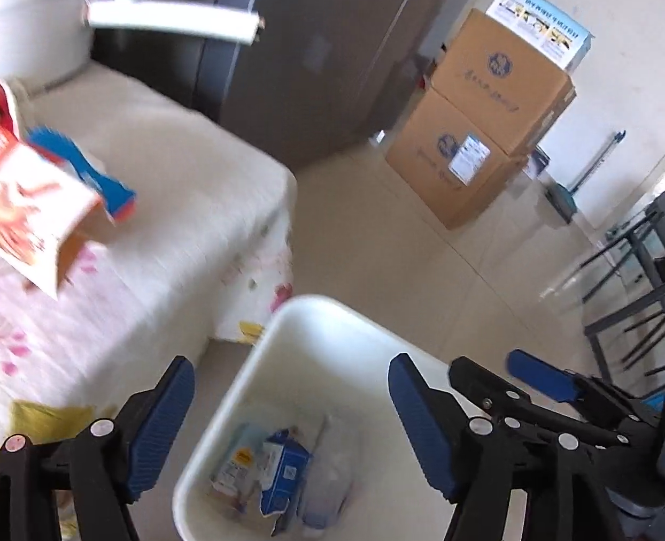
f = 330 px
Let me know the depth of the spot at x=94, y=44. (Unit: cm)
The spot at x=94, y=44 sits about 48.0 centimetres away.
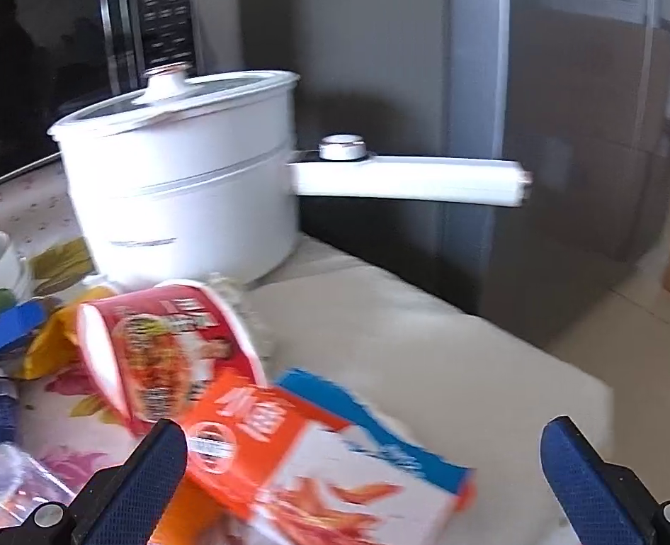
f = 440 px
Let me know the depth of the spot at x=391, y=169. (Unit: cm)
The spot at x=391, y=169 sits about 36.2 centimetres away.
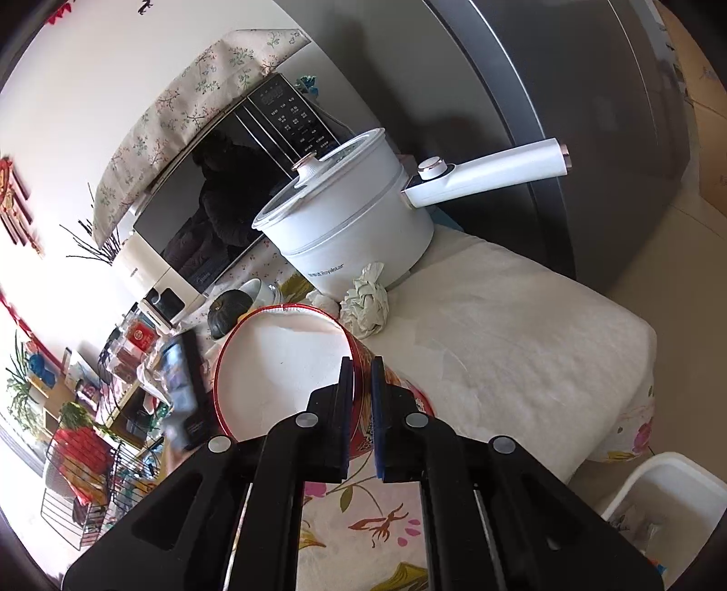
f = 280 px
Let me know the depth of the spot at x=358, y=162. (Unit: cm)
The spot at x=358, y=162 sits about 29.7 centimetres away.
